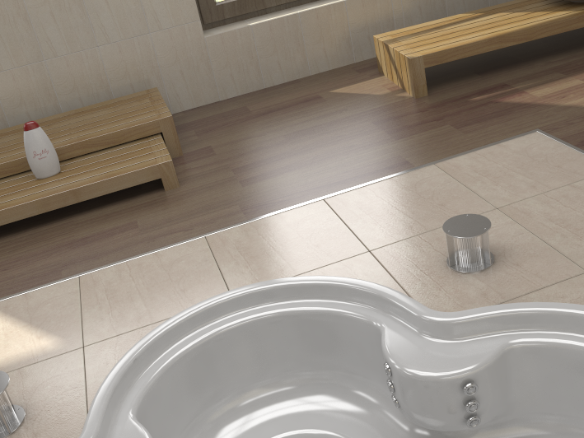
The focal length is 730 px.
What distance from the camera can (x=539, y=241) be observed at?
238cm

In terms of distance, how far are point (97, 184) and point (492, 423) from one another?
1966 mm

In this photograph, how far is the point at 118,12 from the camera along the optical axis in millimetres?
4069

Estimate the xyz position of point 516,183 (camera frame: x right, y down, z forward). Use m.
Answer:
(0.85, -0.14, 2.76)

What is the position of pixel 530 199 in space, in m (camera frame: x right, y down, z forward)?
(0.86, -0.07, 2.63)

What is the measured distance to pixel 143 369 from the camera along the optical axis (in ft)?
7.42

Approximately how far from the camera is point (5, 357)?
7.86 ft

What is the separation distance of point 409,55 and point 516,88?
56 centimetres

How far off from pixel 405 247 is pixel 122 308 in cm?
99

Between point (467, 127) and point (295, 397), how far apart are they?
1536 millimetres

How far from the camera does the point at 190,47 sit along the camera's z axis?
426 centimetres

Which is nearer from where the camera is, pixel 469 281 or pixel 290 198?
pixel 469 281

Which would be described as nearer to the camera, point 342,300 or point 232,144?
point 342,300

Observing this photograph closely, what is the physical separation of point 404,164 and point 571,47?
5.26 feet

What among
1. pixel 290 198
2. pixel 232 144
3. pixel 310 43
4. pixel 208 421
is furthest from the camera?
pixel 310 43

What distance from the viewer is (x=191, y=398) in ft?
7.82

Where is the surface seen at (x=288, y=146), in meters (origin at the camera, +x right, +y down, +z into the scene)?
(-0.02, -0.35, 3.55)

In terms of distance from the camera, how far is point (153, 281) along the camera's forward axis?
8.67 ft

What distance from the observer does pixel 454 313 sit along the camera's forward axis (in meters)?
2.10

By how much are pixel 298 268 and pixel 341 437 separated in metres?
0.57

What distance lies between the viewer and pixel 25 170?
353 cm

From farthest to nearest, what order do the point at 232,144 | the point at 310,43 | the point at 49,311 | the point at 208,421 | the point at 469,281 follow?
the point at 310,43, the point at 232,144, the point at 49,311, the point at 208,421, the point at 469,281
